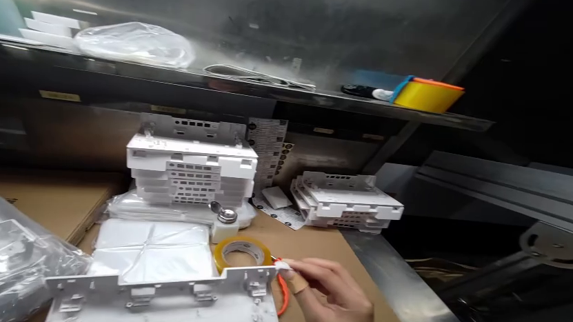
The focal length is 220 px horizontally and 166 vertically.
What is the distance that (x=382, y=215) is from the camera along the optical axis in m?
0.60

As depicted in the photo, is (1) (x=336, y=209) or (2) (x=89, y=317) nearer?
(2) (x=89, y=317)

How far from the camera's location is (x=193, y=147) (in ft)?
1.25

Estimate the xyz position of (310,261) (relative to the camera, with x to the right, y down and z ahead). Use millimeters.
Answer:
(29, 150, 235)

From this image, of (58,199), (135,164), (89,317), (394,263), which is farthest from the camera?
(394,263)

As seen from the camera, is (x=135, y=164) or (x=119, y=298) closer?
(x=119, y=298)

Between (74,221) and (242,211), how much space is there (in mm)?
367

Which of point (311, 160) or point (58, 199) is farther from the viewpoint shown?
point (311, 160)

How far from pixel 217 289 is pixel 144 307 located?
0.262 feet

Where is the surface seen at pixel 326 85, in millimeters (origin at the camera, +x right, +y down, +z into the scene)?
(78, -208, 555)

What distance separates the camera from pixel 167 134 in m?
0.43

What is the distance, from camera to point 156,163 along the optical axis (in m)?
0.35

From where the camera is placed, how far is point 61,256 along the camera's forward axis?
0.19 metres

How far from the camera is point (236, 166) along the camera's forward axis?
1.308 ft

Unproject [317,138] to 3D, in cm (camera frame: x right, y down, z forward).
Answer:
(7.8, -7.7, 66.7)

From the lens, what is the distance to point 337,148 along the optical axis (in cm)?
69.0

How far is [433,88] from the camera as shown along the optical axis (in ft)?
1.61

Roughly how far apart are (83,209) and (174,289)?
0.37 metres

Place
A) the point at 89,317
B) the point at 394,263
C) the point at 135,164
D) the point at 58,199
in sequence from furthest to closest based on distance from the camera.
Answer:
the point at 394,263 > the point at 58,199 > the point at 135,164 > the point at 89,317

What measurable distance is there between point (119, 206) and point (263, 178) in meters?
0.40

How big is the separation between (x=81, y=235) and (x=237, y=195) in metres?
0.34

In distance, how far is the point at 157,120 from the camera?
0.43 metres

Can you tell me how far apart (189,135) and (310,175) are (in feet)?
1.22
